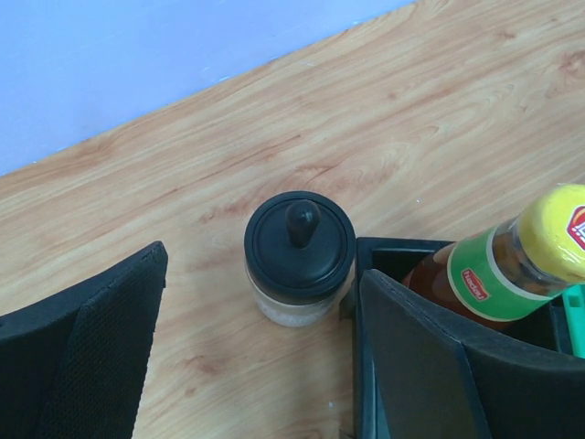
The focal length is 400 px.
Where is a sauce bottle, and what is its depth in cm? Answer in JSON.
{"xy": [569, 242], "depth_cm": 12.4}
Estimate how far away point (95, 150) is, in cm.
37.5
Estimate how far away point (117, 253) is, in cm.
33.5
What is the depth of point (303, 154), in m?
0.364
